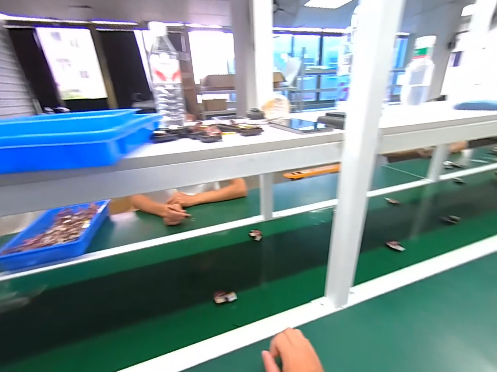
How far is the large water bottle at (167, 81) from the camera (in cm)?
50.4
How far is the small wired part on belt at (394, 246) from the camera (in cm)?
71.5
